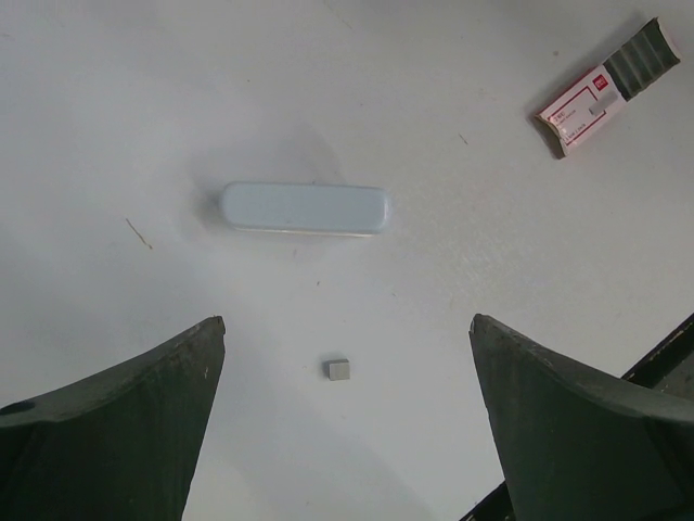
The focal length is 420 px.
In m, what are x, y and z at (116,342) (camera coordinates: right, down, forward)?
(-0.157, 0.053, 0.282)

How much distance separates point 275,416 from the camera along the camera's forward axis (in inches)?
11.94

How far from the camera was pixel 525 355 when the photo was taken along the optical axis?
4.29 inches

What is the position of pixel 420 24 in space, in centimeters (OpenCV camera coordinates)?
(5.1, -17.6, 30.9)

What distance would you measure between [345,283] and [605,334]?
22.5 cm

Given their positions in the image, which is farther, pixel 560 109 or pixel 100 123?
pixel 560 109

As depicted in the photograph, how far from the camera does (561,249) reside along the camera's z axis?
1.110 ft

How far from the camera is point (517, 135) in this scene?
0.326 metres

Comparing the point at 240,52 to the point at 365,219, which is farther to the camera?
the point at 240,52

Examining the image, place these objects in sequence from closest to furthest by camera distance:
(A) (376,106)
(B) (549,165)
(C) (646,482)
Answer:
(C) (646,482) < (A) (376,106) < (B) (549,165)

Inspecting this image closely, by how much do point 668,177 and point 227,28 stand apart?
0.369m

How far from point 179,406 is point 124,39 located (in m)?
0.270

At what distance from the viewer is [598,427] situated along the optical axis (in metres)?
0.076

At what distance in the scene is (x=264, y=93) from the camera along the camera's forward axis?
293 mm

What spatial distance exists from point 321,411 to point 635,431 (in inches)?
10.42

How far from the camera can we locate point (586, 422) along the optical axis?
0.263ft

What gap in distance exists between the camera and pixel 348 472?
315mm

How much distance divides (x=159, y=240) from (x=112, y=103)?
0.094m

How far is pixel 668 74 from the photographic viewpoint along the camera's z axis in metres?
0.348

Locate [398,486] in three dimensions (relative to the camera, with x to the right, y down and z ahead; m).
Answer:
(0.037, 0.171, 0.323)

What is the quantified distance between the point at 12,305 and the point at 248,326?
0.150 meters

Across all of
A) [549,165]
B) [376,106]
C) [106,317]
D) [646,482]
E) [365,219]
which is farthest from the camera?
[549,165]
